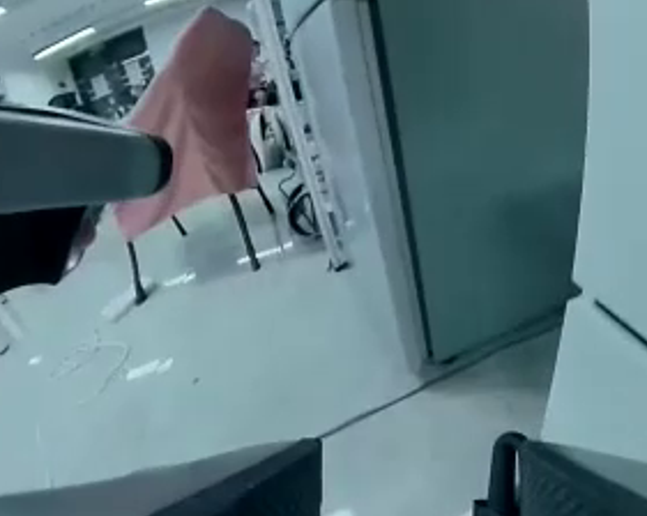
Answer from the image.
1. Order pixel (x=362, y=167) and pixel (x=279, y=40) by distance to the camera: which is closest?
Pixel (x=362, y=167), it seems.
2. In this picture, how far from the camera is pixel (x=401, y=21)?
Approximately 0.382 metres.
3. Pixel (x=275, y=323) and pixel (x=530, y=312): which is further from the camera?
It's pixel (x=275, y=323).
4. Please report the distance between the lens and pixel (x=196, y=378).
0.916 metres from the camera.
